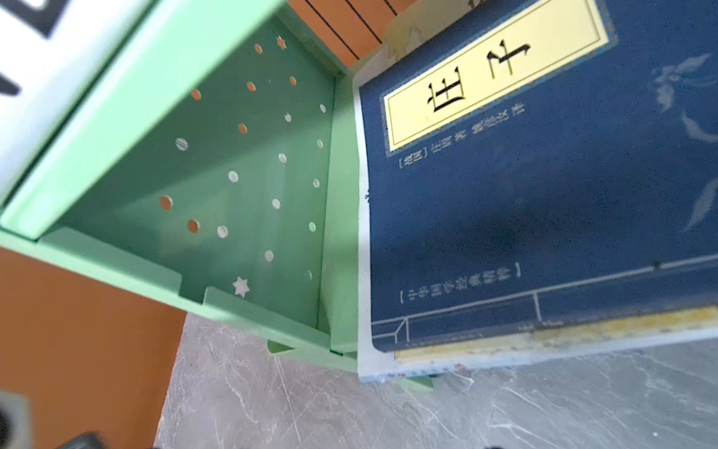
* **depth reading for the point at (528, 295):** 0.145 meters.
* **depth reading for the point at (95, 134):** 0.077 meters.
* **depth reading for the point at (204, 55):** 0.064 meters.
